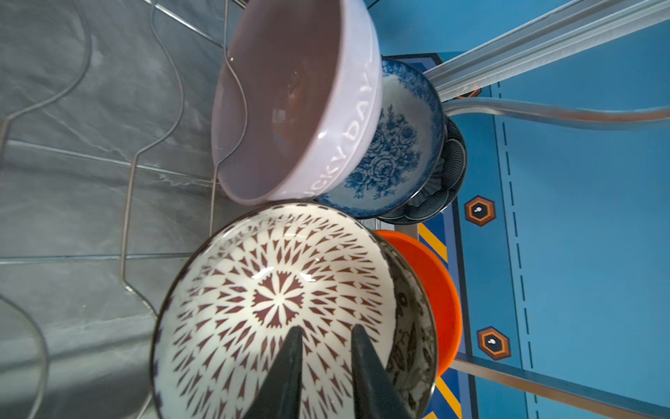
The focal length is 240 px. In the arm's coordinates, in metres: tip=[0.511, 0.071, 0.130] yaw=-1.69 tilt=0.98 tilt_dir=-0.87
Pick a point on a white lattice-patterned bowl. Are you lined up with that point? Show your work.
White lattice-patterned bowl: at (253, 290)
Spot straight below the gripper: (249, 310)
Offset right in the picture ≈ 0.001 m
Offset up in the picture ≈ 0.010 m
Picture right, in the arm's axes = (cos(yaw), sin(yaw)) = (cos(-1.69), sin(-1.69)) = (-0.119, -0.993)
Picture up, in the arm's axes = (-sin(yaw), cos(yaw)) = (0.993, -0.119)
Move = offset right * picture right + offset up * picture up = 0.001 * (-0.119, -0.993) + 0.010 * (0.993, -0.119) = (0.010, -0.002) m
Target = tip + move = (0.511, 0.071) + (0.010, -0.002) = (0.521, 0.069) m
Length of the move = sqrt(0.010^2 + (-0.002)^2) = 0.010 m
Lined up (within 0.02 m)? 0.010 < 0.02, so yes
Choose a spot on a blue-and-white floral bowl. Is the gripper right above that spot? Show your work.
Blue-and-white floral bowl: at (398, 152)
Spot straight below the gripper: (249, 310)
Offset right in the picture ≈ 0.112 m
Offset up in the picture ≈ 0.115 m
Picture right, in the arm's axes = (cos(yaw), sin(yaw)) = (cos(-1.69), sin(-1.69)) = (-0.119, -0.993)
Picture up, in the arm's axes = (-sin(yaw), cos(yaw)) = (0.993, -0.119)
Move = offset right * picture right + offset up * picture up = 0.112 * (-0.119, -0.993) + 0.115 * (0.993, -0.119) = (0.101, -0.125) m
Target = tip + move = (0.511, 0.071) + (0.101, -0.125) = (0.612, -0.054) m
Length of the move = sqrt(0.101^2 + (-0.125)^2) = 0.161 m
Lined up (within 0.02 m)? 0.161 >= 0.02, so no
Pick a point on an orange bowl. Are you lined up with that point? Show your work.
Orange bowl: at (438, 290)
Spot straight below the gripper: (249, 310)
Offset right in the picture ≈ 0.121 m
Offset up in the picture ≈ 0.005 m
Picture right, in the arm's axes = (cos(yaw), sin(yaw)) = (cos(-1.69), sin(-1.69)) = (-0.119, -0.993)
Picture up, in the arm's axes = (-sin(yaw), cos(yaw)) = (0.993, -0.119)
Move = offset right * picture right + offset up * picture up = 0.121 * (-0.119, -0.993) + 0.005 * (0.993, -0.119) = (-0.009, -0.121) m
Target = tip + move = (0.511, 0.071) + (-0.009, -0.121) = (0.502, -0.050) m
Length of the move = sqrt((-0.009)^2 + (-0.121)^2) = 0.121 m
Lined up (within 0.02 m)? 0.121 >= 0.02, so no
